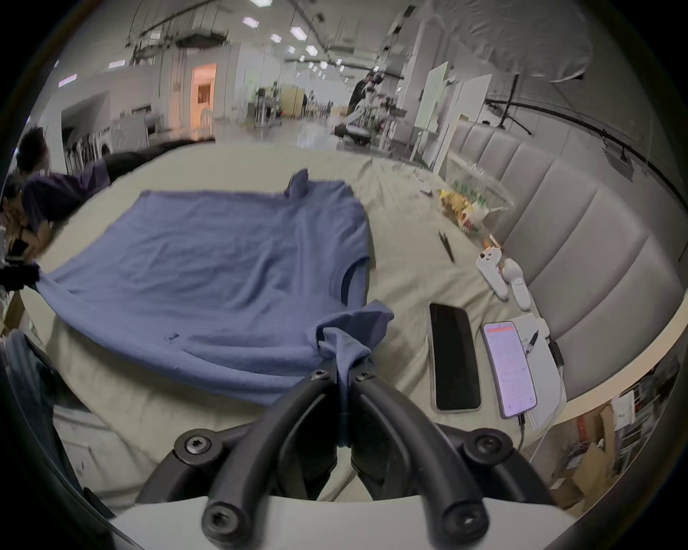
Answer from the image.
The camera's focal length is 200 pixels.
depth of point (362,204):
17.8 in
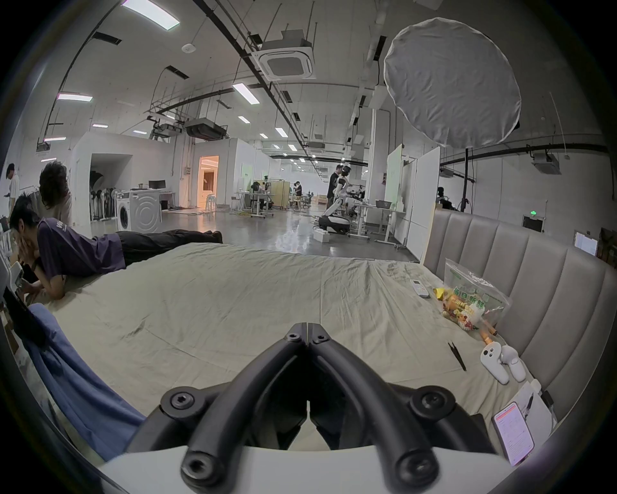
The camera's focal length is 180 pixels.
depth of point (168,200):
225.0 in
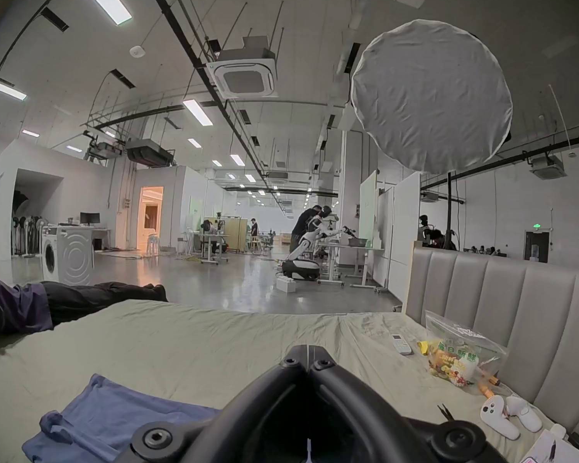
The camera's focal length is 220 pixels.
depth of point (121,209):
238.1 in
